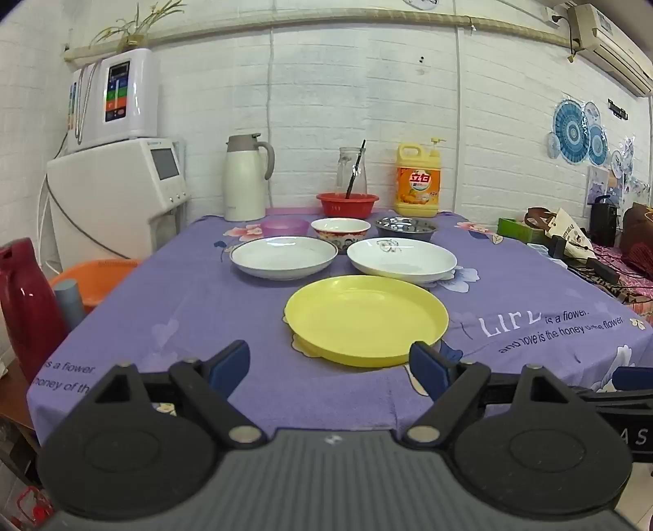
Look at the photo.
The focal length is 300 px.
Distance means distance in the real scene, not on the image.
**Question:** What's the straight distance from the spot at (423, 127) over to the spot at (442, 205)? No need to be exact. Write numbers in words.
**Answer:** two hundred ninety-three millimetres

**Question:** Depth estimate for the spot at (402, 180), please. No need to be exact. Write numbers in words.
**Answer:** nine hundred four millimetres

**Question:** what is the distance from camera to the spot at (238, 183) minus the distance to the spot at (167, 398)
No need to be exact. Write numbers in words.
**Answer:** seven hundred twenty millimetres

